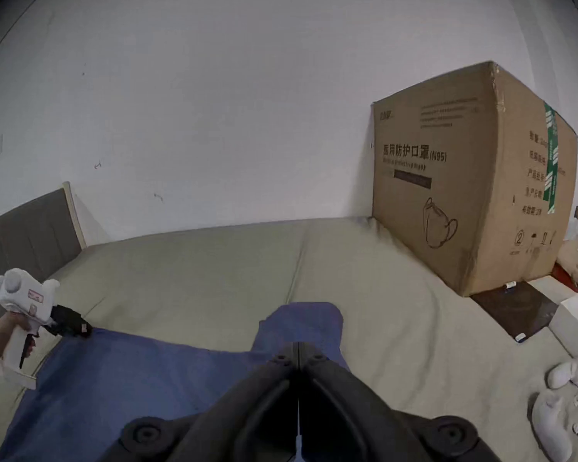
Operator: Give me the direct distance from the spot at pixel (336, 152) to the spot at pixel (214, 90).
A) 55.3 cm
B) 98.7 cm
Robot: A) 55.3 cm
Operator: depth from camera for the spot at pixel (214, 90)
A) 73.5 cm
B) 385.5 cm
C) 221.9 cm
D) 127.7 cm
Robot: A) 73.5 cm
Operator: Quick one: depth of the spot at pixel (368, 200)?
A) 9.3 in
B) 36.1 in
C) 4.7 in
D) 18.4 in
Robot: B) 36.1 in
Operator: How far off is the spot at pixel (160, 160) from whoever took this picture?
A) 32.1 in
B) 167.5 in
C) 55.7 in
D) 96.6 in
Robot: A) 32.1 in
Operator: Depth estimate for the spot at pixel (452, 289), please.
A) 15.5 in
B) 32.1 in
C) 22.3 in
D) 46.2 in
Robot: A) 15.5 in
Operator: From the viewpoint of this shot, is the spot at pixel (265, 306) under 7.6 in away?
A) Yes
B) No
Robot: B) No
